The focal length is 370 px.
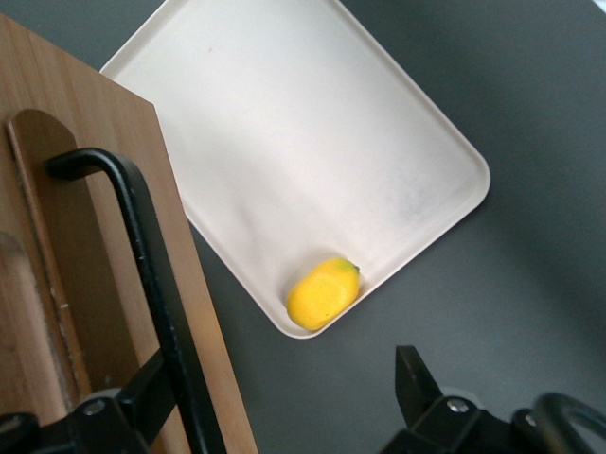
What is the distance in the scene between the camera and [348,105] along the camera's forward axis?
1.233 feet

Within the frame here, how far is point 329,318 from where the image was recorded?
34.9cm

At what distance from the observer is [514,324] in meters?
0.36

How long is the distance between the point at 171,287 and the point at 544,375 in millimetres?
384

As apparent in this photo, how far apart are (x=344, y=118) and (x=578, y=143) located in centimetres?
22.3

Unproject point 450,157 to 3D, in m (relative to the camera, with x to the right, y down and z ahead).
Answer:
(0.142, -0.070, 0.361)

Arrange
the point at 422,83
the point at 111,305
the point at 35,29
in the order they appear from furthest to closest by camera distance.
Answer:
the point at 35,29 → the point at 422,83 → the point at 111,305

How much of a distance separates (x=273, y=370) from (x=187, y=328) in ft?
0.99

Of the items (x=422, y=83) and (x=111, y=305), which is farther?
(x=422, y=83)

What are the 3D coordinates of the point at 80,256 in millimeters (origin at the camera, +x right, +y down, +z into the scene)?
(-90, 12, 144)

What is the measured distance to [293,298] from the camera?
14.14 inches

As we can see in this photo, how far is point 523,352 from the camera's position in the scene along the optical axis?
360 millimetres

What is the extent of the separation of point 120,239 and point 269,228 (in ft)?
0.75

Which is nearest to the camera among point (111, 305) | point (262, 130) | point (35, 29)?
point (111, 305)

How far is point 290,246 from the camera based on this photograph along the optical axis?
393 millimetres

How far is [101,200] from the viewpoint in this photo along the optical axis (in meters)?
0.17

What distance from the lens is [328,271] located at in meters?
0.35

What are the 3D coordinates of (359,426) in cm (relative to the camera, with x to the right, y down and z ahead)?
(5.6, 21.5, 39.2)

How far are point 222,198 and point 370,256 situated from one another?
174 mm

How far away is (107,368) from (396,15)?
1.271ft

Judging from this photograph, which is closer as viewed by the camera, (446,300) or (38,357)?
(38,357)

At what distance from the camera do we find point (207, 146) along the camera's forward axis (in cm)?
40.4
